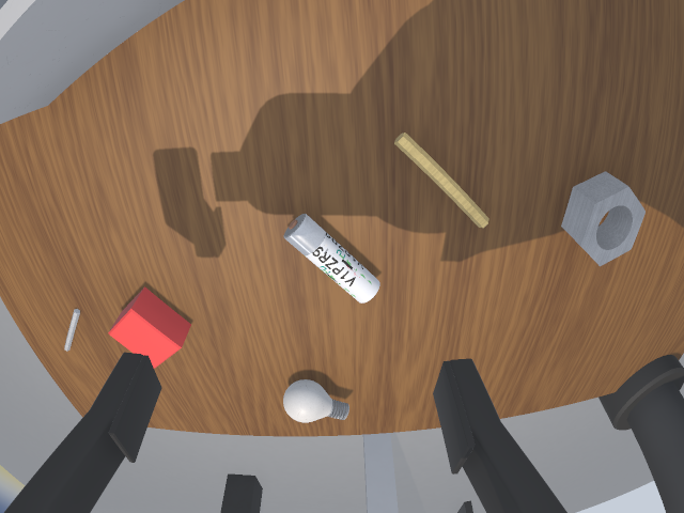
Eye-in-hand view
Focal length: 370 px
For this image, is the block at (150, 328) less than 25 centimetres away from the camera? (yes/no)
yes

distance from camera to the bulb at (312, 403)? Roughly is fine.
roughly 21 centimetres

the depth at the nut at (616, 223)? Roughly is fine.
roughly 16 centimetres

